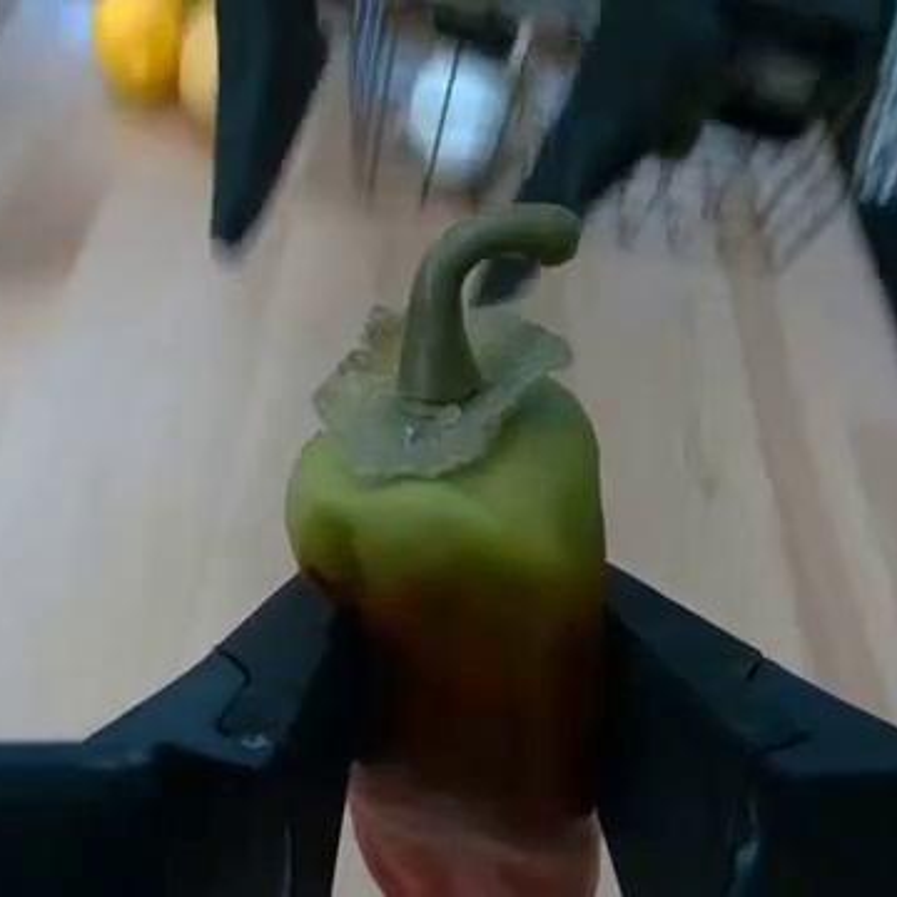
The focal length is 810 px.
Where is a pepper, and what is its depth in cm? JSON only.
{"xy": [444, 494], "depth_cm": 8.1}
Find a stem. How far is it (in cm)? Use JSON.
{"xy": [534, 232], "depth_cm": 8.6}
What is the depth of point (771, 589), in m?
0.33
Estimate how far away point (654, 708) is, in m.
0.08
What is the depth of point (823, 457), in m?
0.37
